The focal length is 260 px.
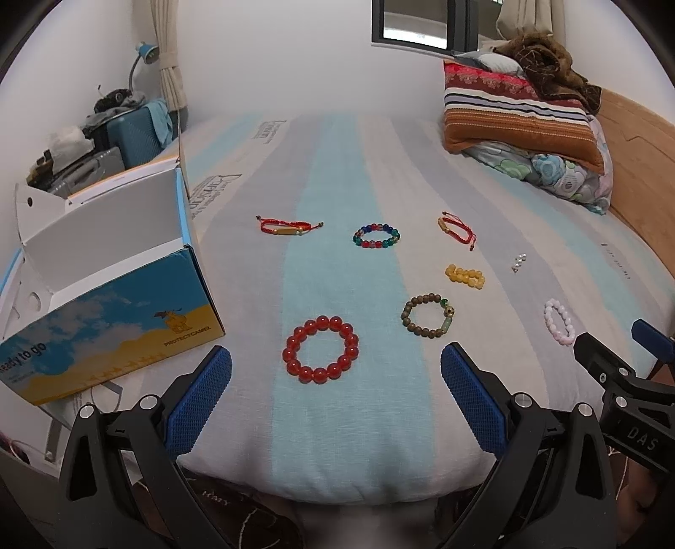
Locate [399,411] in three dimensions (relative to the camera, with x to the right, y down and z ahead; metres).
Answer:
(0.057, 0.119, 0.205)

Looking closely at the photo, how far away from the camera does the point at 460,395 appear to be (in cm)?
8.8

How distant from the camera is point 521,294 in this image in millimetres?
306

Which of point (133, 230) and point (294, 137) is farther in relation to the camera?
point (294, 137)

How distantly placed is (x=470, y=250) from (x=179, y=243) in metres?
0.47

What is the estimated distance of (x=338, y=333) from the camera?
26.4 centimetres

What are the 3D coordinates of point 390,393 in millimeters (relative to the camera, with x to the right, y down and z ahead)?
(50, 106, 218)

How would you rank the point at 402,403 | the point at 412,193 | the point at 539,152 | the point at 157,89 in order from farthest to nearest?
the point at 157,89
the point at 539,152
the point at 412,193
the point at 402,403

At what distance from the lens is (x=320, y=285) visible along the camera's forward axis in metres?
0.31

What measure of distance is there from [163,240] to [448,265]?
44.8 centimetres

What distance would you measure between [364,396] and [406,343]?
74 mm

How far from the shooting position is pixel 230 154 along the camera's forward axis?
0.76 meters

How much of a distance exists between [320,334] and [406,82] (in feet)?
4.27

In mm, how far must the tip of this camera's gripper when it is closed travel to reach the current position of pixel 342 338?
133

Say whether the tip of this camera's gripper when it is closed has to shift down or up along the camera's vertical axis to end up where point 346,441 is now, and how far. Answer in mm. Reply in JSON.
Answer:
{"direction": "down", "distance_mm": 102}

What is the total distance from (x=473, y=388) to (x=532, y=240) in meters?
0.50

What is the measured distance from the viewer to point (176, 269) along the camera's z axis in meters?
0.18

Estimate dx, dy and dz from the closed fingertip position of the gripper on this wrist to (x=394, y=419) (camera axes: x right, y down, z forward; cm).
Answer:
(5.2, 9.0, 6.9)

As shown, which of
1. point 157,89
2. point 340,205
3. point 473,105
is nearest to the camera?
point 340,205

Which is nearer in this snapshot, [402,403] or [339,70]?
[402,403]

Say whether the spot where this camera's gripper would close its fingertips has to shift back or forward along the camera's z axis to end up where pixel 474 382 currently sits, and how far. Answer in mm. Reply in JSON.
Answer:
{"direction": "back", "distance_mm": 53}

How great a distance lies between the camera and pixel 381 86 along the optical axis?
100.4 cm

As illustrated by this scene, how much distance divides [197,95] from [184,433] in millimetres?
1518

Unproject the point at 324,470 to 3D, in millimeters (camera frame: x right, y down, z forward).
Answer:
(-9, 156, 168)

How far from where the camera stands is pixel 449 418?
7.71 inches

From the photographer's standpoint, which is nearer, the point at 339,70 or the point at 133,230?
the point at 133,230

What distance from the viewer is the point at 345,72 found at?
960 millimetres
